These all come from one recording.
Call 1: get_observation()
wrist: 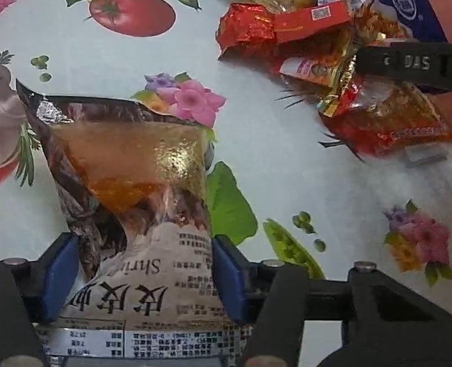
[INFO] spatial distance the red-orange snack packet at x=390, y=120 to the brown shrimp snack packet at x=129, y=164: 0.210 m.
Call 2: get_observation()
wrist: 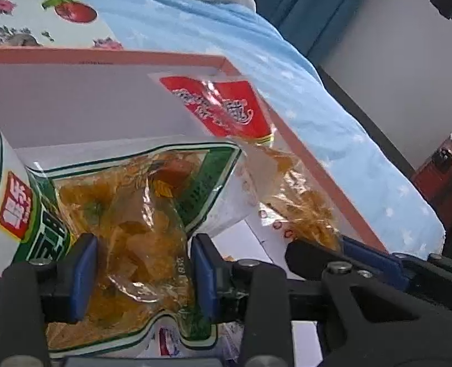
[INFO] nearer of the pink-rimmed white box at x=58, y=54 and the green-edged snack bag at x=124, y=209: The green-edged snack bag.
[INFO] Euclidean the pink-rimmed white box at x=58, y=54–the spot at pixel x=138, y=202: 0.226 m.
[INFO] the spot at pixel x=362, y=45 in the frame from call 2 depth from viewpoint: 2.158 m.
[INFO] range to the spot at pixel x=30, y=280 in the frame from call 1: 0.091 m.
